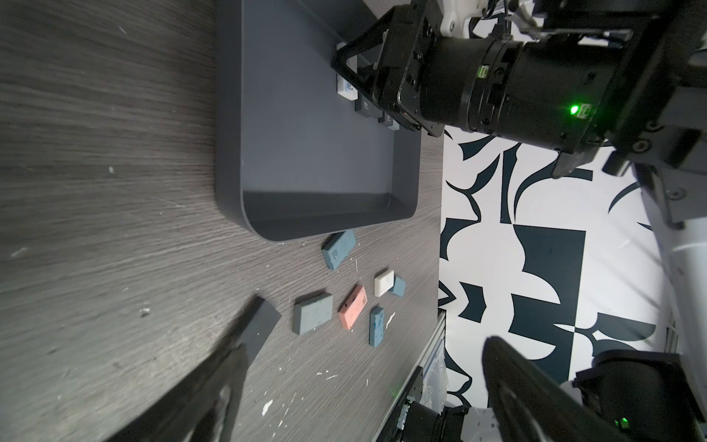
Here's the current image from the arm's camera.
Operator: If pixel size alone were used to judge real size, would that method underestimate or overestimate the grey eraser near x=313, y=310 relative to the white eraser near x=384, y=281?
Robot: overestimate
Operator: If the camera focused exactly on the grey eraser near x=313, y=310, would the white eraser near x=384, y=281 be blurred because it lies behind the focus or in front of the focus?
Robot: behind the focus
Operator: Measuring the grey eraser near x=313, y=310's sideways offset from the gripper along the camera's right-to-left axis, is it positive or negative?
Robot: positive
